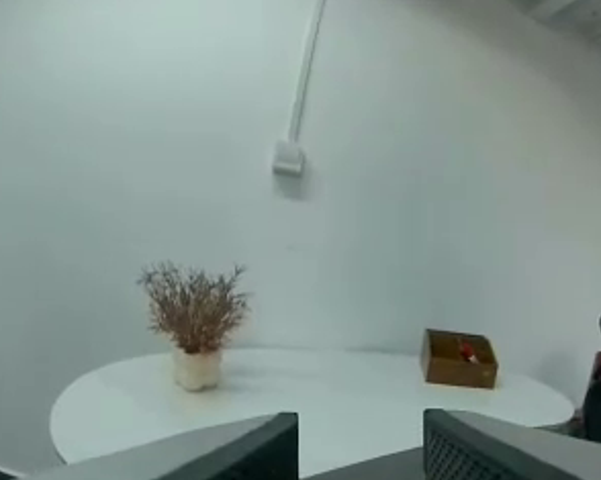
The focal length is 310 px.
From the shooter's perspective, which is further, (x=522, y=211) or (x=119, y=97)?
(x=522, y=211)

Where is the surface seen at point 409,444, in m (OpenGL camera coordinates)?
(0.183, -0.365, -0.454)

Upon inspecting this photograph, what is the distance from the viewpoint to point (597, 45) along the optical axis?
3.840 feet

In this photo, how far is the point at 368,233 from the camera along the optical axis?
3.263 ft

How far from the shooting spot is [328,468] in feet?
1.294

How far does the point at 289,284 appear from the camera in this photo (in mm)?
969

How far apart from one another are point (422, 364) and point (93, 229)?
1093 millimetres

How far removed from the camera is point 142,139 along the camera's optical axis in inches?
36.46

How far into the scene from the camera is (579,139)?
1.114m

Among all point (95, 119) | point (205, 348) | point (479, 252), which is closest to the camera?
point (205, 348)

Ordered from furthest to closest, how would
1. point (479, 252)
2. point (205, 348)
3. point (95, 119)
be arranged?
point (479, 252) > point (95, 119) > point (205, 348)

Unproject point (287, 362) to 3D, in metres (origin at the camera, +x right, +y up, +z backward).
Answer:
(-0.045, -0.345, -0.836)

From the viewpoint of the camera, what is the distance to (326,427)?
1.673ft

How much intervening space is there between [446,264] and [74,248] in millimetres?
1247

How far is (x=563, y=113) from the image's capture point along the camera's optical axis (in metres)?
1.104

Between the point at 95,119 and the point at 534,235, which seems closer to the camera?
the point at 95,119

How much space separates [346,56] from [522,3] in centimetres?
109.2

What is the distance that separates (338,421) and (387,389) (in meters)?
0.212

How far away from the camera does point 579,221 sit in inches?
43.41

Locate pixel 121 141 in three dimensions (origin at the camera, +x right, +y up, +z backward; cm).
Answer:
(-56.5, 30.9, -91.9)

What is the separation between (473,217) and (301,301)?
706 mm

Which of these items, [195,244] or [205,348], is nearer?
[205,348]

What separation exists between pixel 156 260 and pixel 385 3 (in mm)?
1234
